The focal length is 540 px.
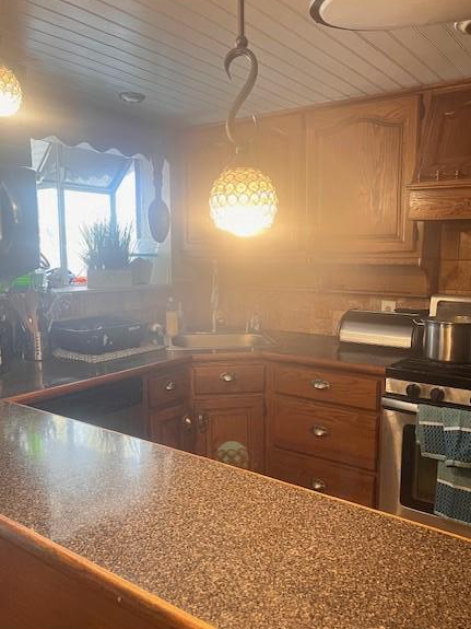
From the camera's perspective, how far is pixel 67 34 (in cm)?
187

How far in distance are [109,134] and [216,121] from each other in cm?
61

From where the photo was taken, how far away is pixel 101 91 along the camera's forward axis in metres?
2.51

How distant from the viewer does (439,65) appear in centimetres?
218

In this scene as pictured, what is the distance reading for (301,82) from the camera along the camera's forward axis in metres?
2.38

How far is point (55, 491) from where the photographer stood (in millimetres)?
1060

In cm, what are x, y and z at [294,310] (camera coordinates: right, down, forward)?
(35, -3, 326)

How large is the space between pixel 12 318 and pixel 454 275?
2129 mm

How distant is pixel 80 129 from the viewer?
8.82 feet

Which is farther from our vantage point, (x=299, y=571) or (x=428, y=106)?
(x=428, y=106)

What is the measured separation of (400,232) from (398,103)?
1.94 feet

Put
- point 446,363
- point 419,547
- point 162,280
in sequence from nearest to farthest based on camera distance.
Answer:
point 419,547 < point 446,363 < point 162,280

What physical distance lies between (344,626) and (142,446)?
28.8 inches

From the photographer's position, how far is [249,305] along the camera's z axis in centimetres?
346

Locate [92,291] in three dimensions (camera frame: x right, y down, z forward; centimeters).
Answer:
(-76, -12, 290)

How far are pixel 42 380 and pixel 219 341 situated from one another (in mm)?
1276

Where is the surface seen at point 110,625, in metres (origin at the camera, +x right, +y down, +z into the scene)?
(-0.19, 0.49, 0.84)

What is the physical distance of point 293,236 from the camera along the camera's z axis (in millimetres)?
2938

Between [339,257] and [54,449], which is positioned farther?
[339,257]

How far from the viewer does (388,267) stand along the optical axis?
112 inches

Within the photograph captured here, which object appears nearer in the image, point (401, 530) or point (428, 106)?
point (401, 530)

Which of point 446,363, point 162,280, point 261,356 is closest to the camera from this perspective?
point 446,363

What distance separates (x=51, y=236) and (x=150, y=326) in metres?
0.80
